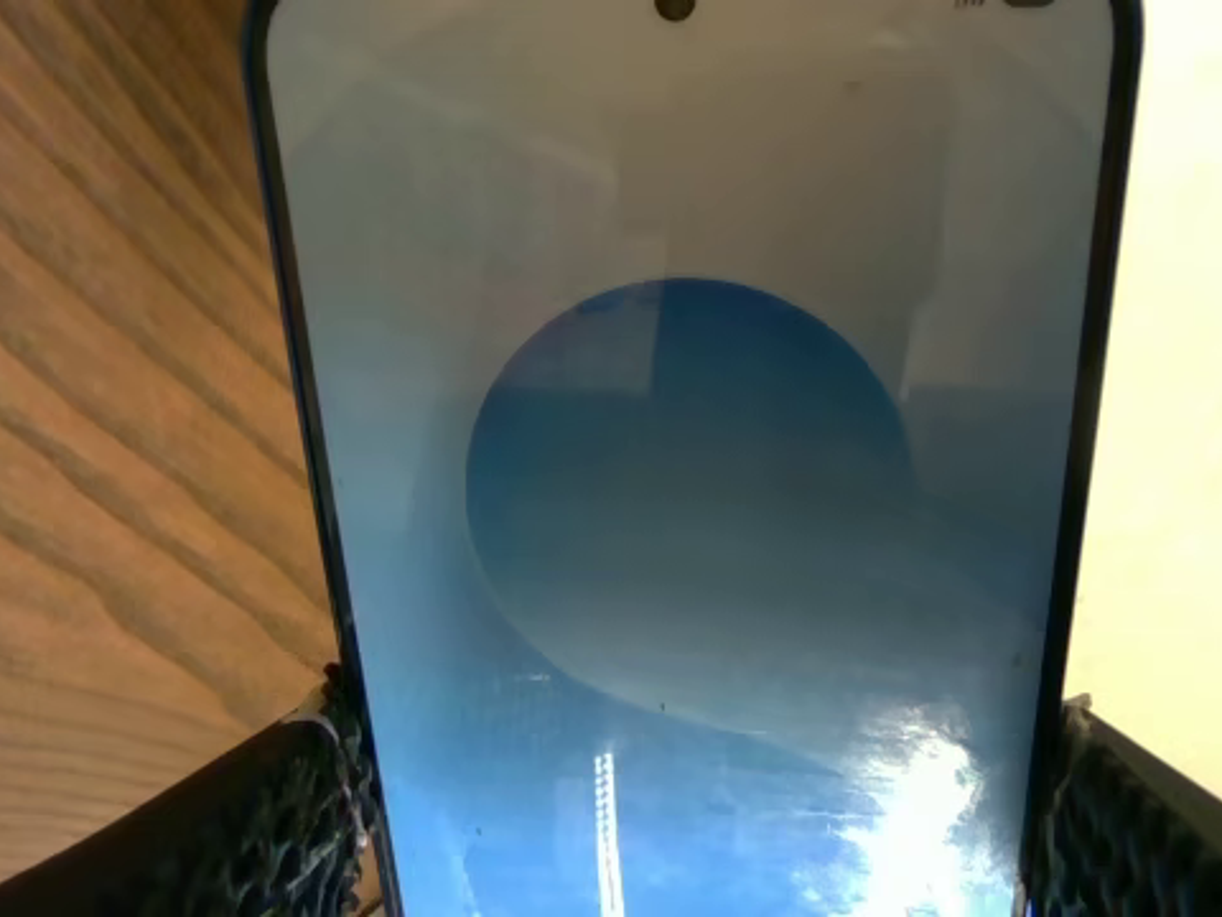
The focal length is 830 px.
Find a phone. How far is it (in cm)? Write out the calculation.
Pixel: (696, 240)
Endpoints: (309, 458), (1088, 458)
Apparent size = 1088 − 309 = 779 px
Physical size ≈ 7.5 cm
Distance from the camera = focal length × physical size ÷ apparent size = 830 × 7.5 ÷ 779 = 8.0 cm
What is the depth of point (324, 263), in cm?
7.5
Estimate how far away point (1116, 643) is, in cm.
66.9
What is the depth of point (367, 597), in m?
0.085
